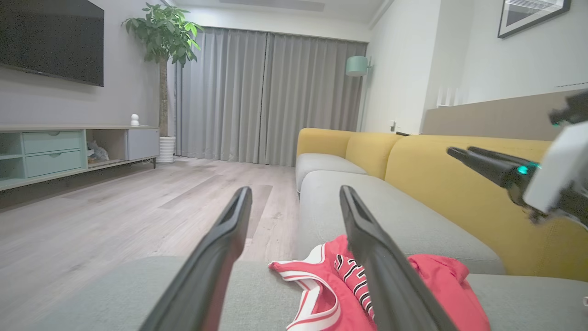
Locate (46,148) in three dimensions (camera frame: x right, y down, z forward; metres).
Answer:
(-1.646, -0.178, 1.412)

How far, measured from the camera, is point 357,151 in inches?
91.91

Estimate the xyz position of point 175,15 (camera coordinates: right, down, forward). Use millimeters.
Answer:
(-1452, -1963, 2671)

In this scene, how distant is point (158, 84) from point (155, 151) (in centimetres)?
112.1

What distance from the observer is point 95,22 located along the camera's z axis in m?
1.89

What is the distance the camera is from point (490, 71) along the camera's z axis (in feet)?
4.75

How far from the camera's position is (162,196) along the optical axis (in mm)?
1787

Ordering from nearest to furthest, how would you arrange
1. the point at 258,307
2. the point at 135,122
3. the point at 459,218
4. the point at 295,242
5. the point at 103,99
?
the point at 258,307
the point at 459,218
the point at 295,242
the point at 103,99
the point at 135,122

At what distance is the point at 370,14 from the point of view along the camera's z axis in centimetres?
309.8

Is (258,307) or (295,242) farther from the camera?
(295,242)

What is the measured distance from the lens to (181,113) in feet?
11.69

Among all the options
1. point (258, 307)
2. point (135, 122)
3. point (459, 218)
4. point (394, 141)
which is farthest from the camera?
point (135, 122)

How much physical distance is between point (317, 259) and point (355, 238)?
1.309 ft

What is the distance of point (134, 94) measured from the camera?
265.3 centimetres

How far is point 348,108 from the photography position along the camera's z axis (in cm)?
360.0

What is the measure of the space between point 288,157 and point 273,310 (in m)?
3.44

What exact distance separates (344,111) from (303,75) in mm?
860

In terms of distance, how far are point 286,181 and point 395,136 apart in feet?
4.40

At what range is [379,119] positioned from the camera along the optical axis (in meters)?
2.66

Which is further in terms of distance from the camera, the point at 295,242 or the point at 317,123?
the point at 317,123

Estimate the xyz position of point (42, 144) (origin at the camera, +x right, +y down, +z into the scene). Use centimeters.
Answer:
(-164.1, -20.1, 138.0)

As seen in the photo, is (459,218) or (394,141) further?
(394,141)

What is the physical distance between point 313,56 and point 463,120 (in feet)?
8.86
